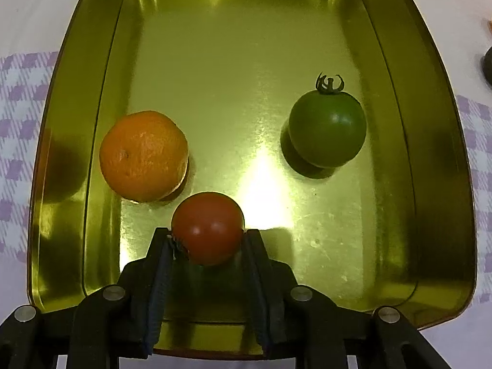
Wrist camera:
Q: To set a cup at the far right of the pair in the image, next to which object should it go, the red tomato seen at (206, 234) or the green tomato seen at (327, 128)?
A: The green tomato.
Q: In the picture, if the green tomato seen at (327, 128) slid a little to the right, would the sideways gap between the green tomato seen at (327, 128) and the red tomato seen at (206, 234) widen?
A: Yes.
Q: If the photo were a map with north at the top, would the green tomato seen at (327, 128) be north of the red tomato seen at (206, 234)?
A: Yes.
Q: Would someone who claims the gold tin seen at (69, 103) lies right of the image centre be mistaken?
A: Yes.
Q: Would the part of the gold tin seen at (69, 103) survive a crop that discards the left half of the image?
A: No.
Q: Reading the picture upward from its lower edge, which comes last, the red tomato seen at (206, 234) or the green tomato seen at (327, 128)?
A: The green tomato.
